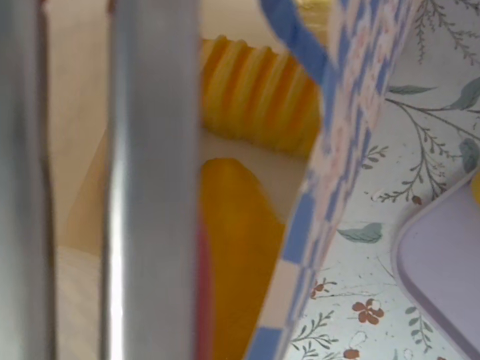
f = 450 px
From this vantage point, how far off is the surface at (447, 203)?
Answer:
about 35.9 cm
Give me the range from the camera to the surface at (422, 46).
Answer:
about 38.4 cm
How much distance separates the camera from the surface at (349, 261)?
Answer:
about 35.8 cm
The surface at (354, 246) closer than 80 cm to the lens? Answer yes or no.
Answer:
yes
